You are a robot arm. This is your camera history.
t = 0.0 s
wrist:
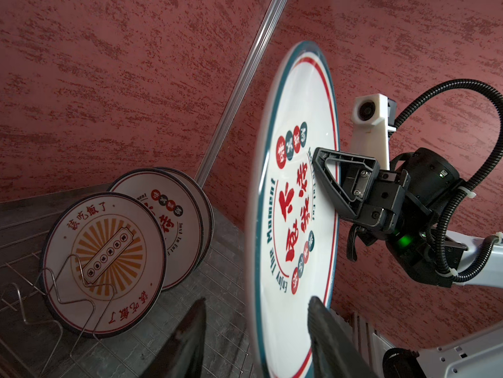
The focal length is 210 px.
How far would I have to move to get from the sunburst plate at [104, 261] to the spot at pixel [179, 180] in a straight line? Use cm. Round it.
around 15 cm
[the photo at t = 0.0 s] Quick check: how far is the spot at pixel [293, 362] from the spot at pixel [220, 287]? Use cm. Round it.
around 41 cm
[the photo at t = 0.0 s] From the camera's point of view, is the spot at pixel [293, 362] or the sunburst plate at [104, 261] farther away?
the sunburst plate at [104, 261]
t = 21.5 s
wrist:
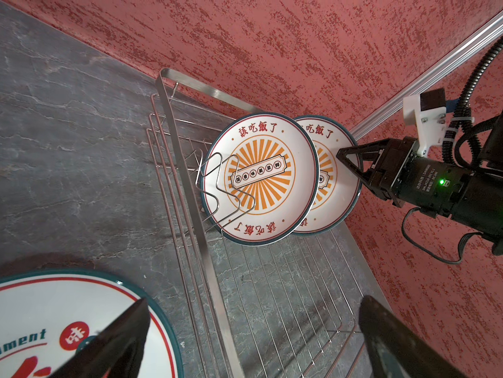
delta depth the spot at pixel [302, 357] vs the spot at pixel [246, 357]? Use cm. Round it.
around 6 cm
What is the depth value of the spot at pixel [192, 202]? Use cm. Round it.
around 19 cm
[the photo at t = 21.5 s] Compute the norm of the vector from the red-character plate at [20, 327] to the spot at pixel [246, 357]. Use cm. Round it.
around 23 cm
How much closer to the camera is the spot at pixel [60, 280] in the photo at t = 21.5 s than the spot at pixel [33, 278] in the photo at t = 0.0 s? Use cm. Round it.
16 cm
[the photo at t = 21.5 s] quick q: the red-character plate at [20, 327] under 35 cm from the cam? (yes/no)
yes
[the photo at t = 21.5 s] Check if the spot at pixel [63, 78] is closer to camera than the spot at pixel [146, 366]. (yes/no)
no
